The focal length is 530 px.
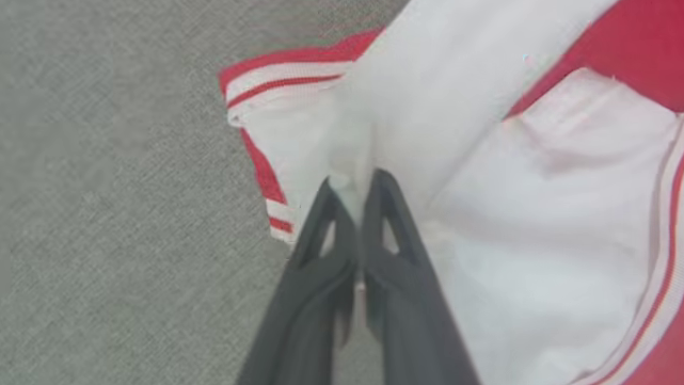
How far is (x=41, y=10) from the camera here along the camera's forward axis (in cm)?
25.0

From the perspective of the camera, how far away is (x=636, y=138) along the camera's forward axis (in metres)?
0.201

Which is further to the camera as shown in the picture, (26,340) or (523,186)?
(26,340)

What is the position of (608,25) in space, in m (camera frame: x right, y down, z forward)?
(0.114, -0.072, 0.209)

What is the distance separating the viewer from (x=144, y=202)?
23.4 cm

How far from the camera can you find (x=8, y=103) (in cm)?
24.8

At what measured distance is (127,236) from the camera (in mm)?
235

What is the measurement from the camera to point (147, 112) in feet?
0.776

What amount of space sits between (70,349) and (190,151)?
9.8 cm

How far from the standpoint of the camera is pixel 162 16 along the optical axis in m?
0.239

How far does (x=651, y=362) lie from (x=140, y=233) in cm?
21.6

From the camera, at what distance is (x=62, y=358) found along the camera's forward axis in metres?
0.236

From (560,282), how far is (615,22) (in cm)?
11.3

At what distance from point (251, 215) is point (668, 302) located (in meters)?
0.172

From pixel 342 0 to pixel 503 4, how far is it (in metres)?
0.094

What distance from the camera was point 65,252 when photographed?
0.781 feet

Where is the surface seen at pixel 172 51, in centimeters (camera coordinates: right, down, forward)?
(-7.6, -6.4, 23.7)

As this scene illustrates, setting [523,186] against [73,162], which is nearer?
[523,186]

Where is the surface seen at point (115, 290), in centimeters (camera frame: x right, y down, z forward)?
(-9.6, 4.1, 23.4)

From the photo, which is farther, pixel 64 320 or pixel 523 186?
pixel 64 320
